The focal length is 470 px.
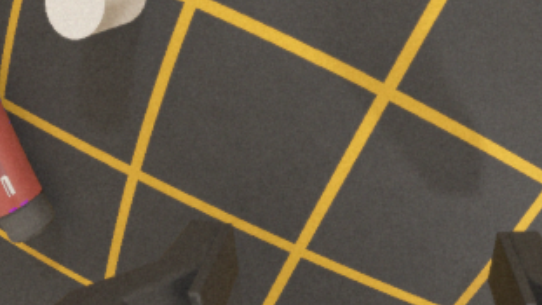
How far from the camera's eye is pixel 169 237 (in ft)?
0.429

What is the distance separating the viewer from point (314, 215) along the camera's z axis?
11.8 cm

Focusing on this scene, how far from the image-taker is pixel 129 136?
0.120 meters

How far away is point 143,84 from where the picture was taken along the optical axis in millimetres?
114

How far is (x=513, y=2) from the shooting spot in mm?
89

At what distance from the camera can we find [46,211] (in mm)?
127

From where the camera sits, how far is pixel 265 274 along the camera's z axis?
5.08 inches

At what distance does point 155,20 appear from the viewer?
0.107 meters
